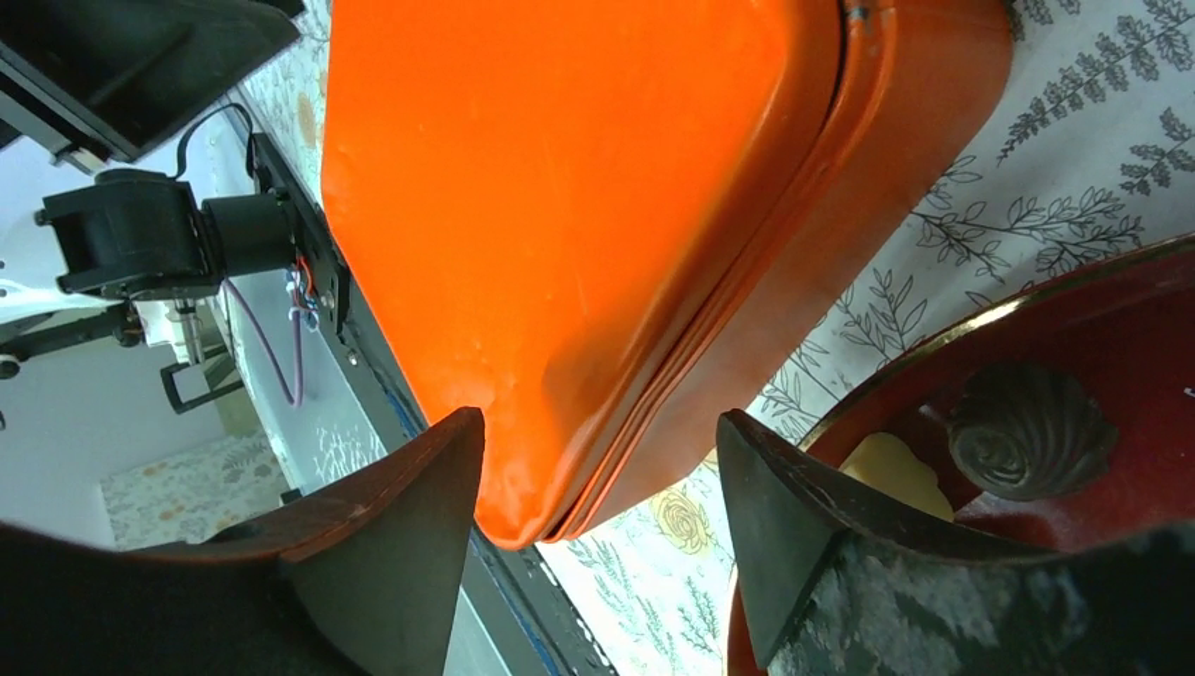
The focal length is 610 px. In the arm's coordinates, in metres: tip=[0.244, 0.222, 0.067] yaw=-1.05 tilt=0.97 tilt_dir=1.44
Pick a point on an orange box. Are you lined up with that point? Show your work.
Orange box: pixel (629, 175)
Where the gripper would land if it went straight down: (600, 419)
Offset right in the image ≈ 0.011 m
Offset up in the image ≈ 0.058 m
Image right, in the arm's axes = (cos(yaw), sin(yaw)) = (cos(-1.05), sin(-1.05)) = (0.498, -0.867)
Image up, in the arm's axes = (-sin(yaw), cos(yaw)) = (0.867, 0.498)
Move = offset right * image right + offset up * image up = 0.011 * (0.498, -0.867) + 0.058 * (0.867, 0.498) = (0.056, 0.019) m
New position = tip + move = (0.244, 0.222) + (0.056, 0.019) = (0.300, 0.241) m
Length of the move = sqrt(0.056^2 + 0.019^2) = 0.059 m
Lined up (within 0.02 m)? 0.059 >= 0.02, so no
